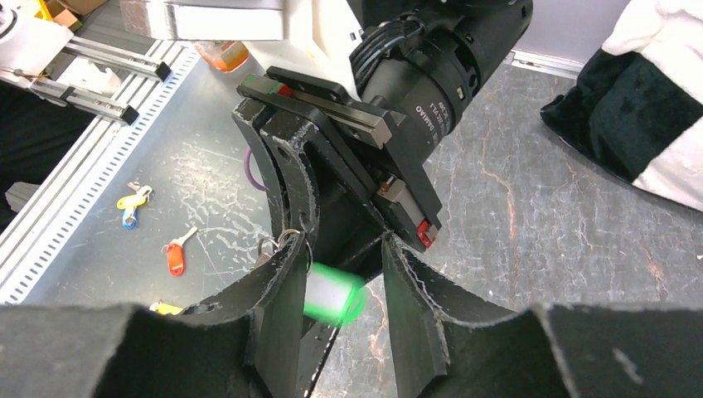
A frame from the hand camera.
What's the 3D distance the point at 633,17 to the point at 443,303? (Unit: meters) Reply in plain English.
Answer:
It's about 0.499 meters.
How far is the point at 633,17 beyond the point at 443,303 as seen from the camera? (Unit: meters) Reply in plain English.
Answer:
The gap is 0.325 meters.
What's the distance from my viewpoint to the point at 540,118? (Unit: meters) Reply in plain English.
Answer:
Roughly 0.542 meters.
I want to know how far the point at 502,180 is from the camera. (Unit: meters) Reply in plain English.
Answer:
Maybe 0.513 meters.
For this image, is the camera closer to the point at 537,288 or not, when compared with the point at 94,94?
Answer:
yes
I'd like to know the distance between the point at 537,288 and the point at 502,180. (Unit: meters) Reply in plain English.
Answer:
Approximately 0.154 meters.
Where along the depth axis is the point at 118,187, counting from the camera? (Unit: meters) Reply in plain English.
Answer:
0.602 meters, roughly.
